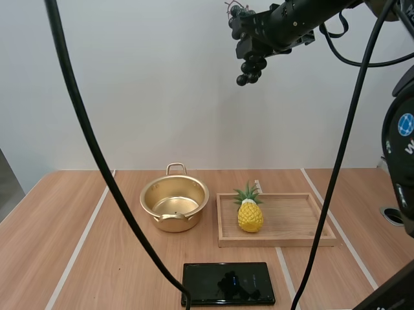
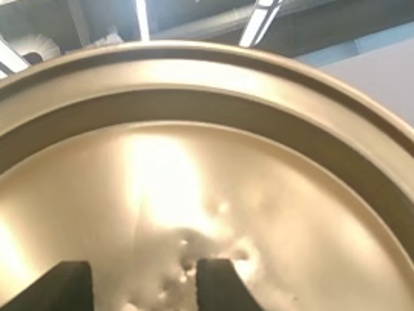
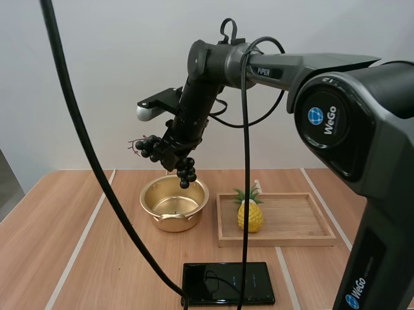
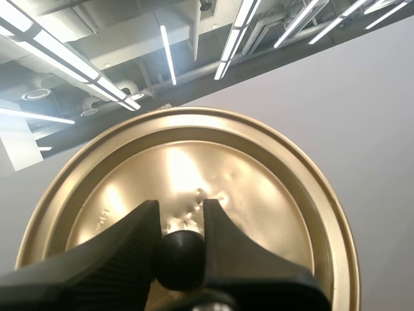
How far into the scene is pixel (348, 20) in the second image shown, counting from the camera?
Around 5.05 m.
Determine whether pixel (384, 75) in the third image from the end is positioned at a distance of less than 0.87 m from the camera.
Yes.
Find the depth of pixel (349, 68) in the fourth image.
Around 0.49 m.
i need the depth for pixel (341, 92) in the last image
Around 0.49 m.
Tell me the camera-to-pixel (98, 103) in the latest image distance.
Around 4.17 m.
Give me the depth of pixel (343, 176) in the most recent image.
Around 0.50 m.
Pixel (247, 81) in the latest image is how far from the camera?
Around 0.47 m.
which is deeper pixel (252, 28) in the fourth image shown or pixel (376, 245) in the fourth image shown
Pixel (252, 28) in the fourth image shown.
